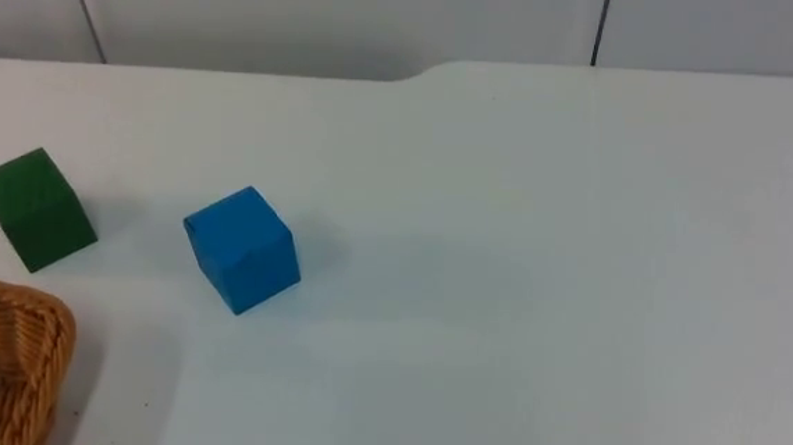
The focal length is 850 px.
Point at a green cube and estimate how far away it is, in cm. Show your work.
Position in the image: (35, 207)
Edge pixels: (2, 229), (70, 188)
Span in pixels = sqrt((70 - 2)^2 + (229 - 188)^2) = 79 px
Physical span: about 4.7 cm
Depth = focal length * physical span / span in pixels = 850 * 4.7 / 79 = 50.6 cm
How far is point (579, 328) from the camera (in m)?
0.54
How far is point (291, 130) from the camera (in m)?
0.63
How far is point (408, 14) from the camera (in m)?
0.65
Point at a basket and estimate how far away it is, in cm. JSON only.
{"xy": [14, 330], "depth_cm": 48.4}
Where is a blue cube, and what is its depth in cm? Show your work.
Position in the image: (242, 245)
Edge pixels: (219, 202), (270, 296)
Span in pixels = sqrt((270 - 219)^2 + (296 - 202)^2) = 107 px
Physical span: about 6.6 cm
Depth = focal length * physical span / span in pixels = 850 * 6.6 / 107 = 52.4 cm
